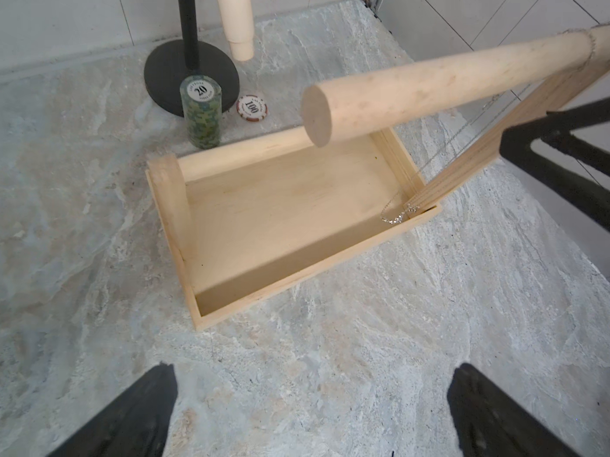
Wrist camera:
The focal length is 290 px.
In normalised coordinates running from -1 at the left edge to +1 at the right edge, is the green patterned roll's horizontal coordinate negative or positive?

Negative

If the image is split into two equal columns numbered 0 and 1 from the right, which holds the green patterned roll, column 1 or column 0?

Column 1

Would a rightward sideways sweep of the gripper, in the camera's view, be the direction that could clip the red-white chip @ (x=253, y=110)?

No

